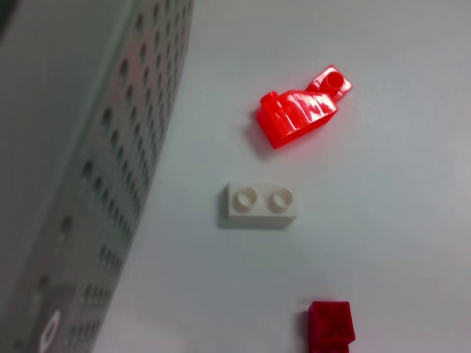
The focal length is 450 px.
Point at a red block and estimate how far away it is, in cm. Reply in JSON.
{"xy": [331, 323], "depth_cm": 18.3}
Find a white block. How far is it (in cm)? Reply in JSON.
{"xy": [268, 204], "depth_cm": 19.7}
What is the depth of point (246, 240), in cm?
20.1
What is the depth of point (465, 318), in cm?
20.5
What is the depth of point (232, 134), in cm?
21.4
